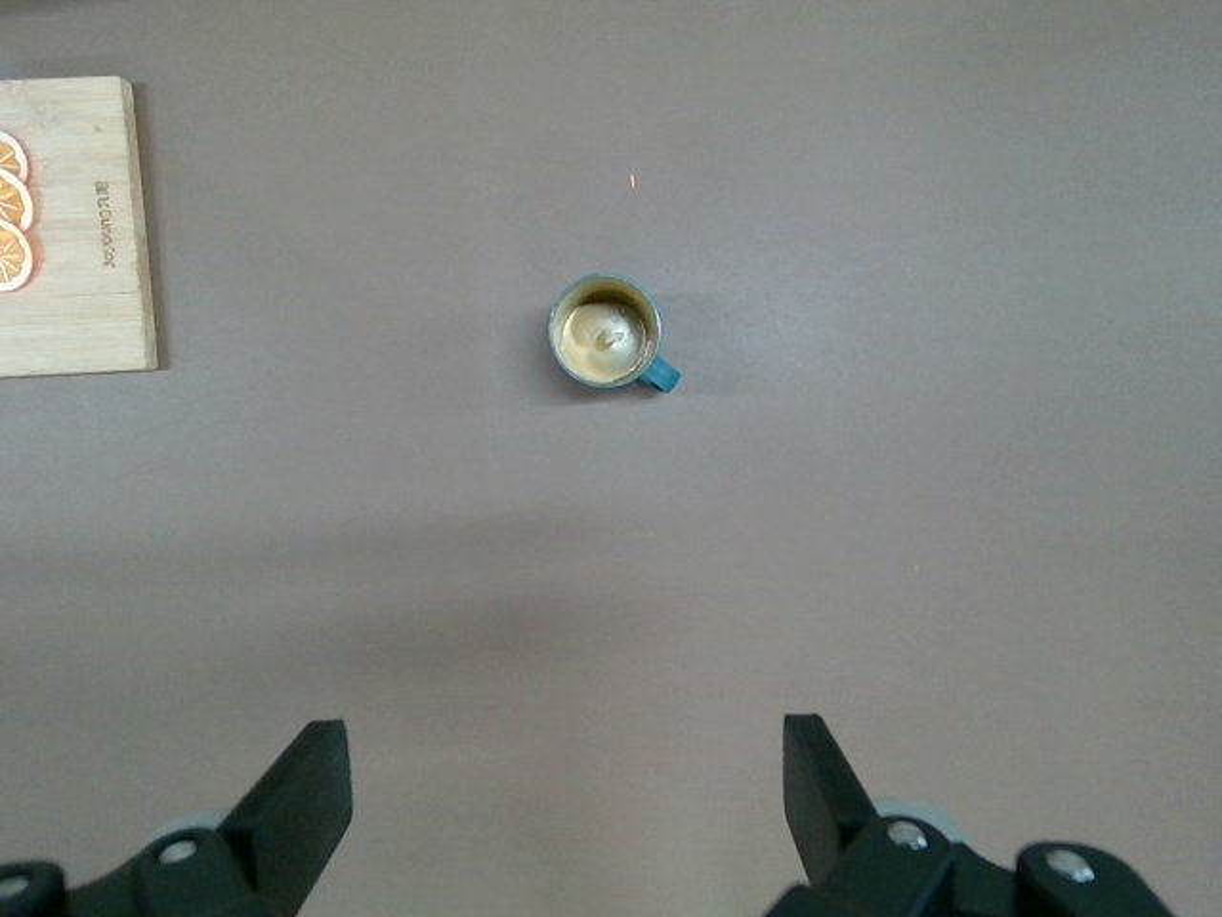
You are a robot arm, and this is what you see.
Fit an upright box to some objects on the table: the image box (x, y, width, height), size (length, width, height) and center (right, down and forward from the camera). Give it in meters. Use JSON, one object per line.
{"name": "blue mug", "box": [548, 273, 132, 119], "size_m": [0.103, 0.088, 0.049], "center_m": [-0.002, -0.097, 0.605]}

